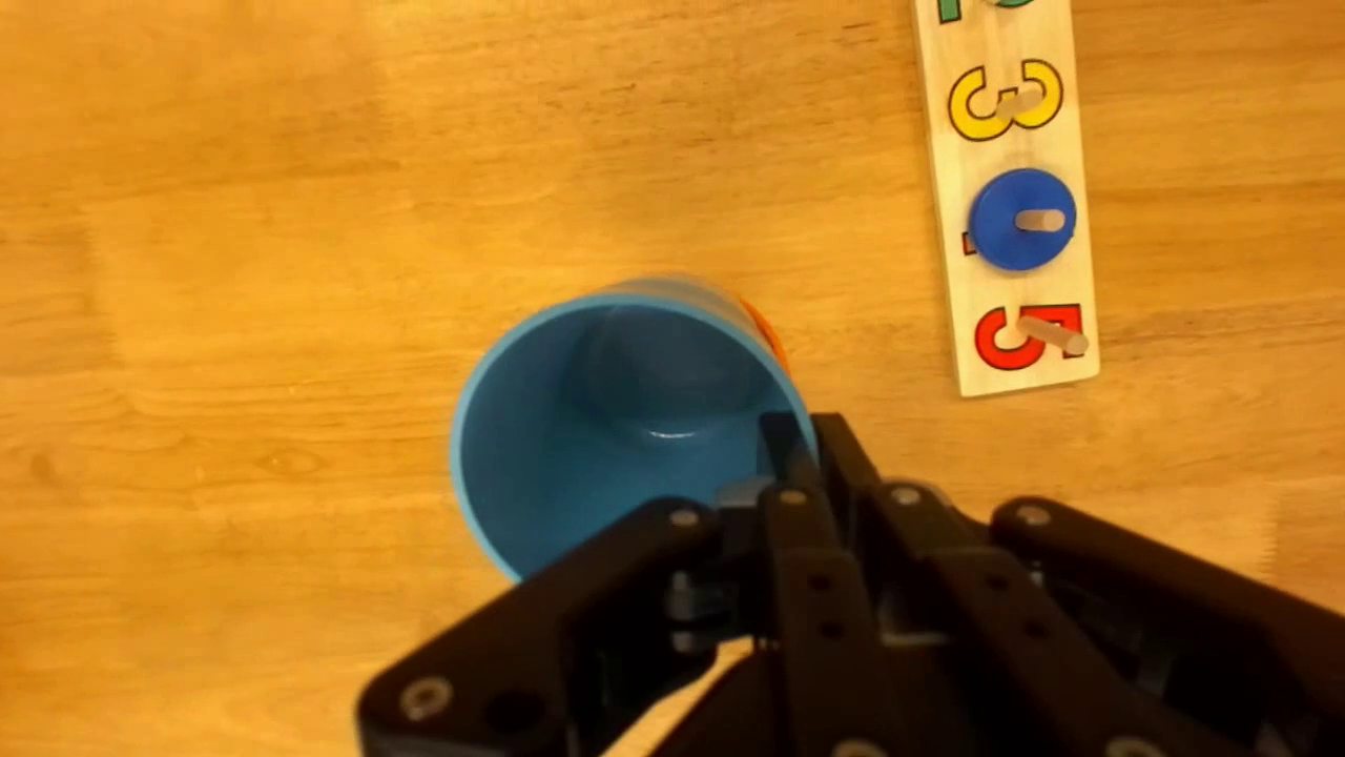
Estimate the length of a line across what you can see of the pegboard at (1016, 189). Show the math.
Physical size ≈ 5.6 cm
Edge pixels: (935, 199), (1084, 182)
Size in pixels = √((1084 - 935)² + (199 - 182)²) = 150 px
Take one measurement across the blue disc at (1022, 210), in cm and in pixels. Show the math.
Physical size ≈ 3.9 cm
Edge pixels: (1022, 168), (1022, 271)
Size in pixels = 271 - 168 = 103 px
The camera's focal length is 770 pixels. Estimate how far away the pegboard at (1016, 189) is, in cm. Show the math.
Depth = focal length × physical size / size in pixels = 770 × 5.6 / 150 = 28.7 cm
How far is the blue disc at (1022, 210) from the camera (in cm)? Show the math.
Depth = focal length × physical size / size in pixels = 770 × 3.9 / 103 = 29.2 cm
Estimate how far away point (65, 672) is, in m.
0.41
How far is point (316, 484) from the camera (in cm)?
37.2
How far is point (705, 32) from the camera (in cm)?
31.2
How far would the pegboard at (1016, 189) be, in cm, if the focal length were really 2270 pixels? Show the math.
Depth = focal length × physical size / size in pixels = 2270 × 5.6 / 150 = 84.7 cm
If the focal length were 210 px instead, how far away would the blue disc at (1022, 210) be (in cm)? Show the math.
Depth = focal length × physical size / size in pixels = 210 × 3.9 / 103 = 8.0 cm
